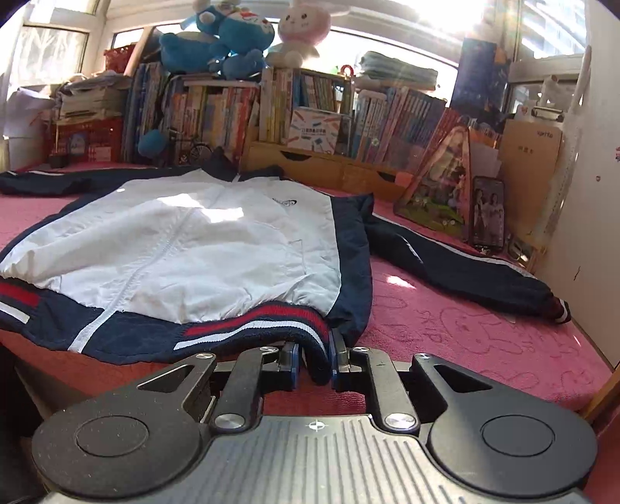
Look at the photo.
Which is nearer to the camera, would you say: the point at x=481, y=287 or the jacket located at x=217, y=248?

The jacket located at x=217, y=248

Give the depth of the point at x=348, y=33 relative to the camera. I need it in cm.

~65.1 centimetres

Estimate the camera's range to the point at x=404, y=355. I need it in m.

~0.224 metres

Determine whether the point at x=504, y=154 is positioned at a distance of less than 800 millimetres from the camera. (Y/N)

Y

